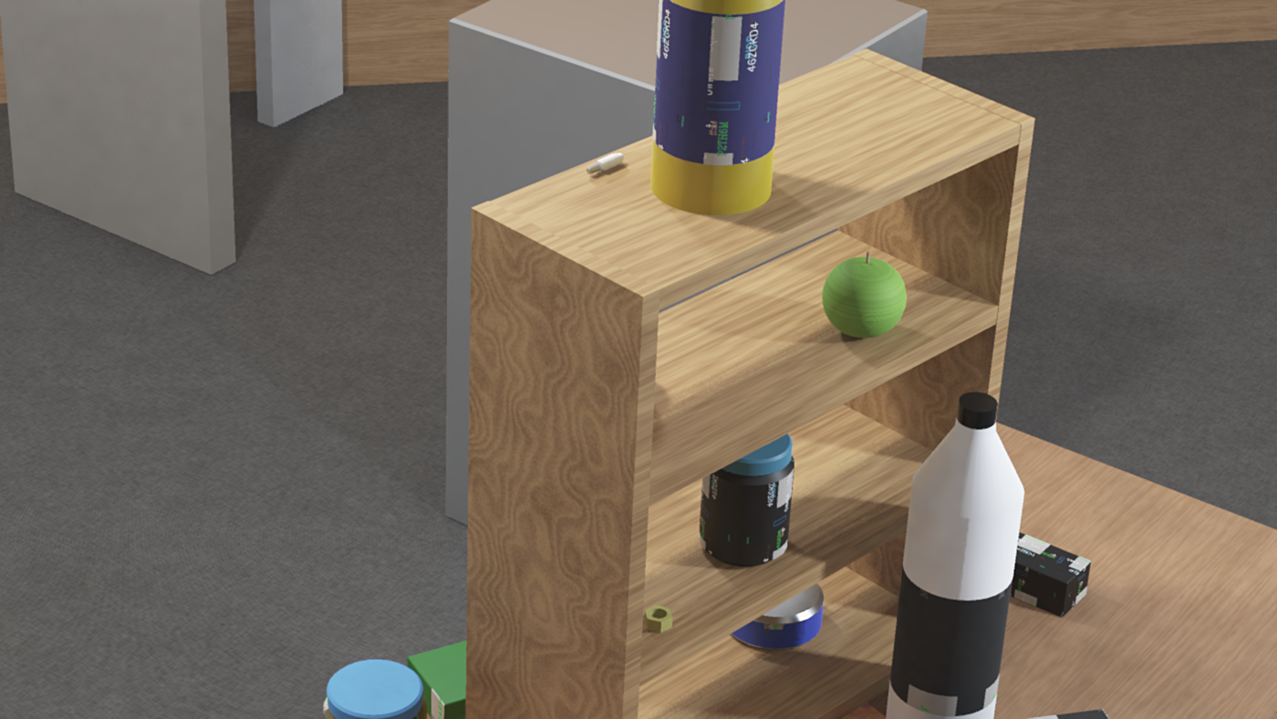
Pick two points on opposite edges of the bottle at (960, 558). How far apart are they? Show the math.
Physical span ≈ 8.6 cm
Edges: (904, 552), (1013, 564)
Span in pixels = √((1013 − 904)² + (564 − 552)²) = 110 px
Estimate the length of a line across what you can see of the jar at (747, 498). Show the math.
Physical span ≈ 6.9 cm
Edges: (702, 496), (791, 501)
Span in pixels = √((791 − 702)² + (501 − 496)²) = 89 px
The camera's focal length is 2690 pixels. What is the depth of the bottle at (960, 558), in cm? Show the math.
Distance = focal length × physical span / span in pixels = 2690 × 8.6 / 110 = 210.3 cm
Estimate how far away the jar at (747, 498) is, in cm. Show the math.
Distance = focal length × physical span / span in pixels = 2690 × 6.9 / 89 = 208.6 cm
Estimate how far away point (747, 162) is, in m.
1.910
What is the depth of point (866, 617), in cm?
233.2
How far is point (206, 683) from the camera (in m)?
3.558
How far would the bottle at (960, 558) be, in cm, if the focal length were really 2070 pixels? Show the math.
Distance = focal length × physical span / span in pixels = 2070 × 8.6 / 110 = 161.8 cm
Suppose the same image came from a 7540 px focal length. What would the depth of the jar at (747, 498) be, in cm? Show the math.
Distance = focal length × physical span / span in pixels = 7540 × 6.9 / 89 = 584.6 cm
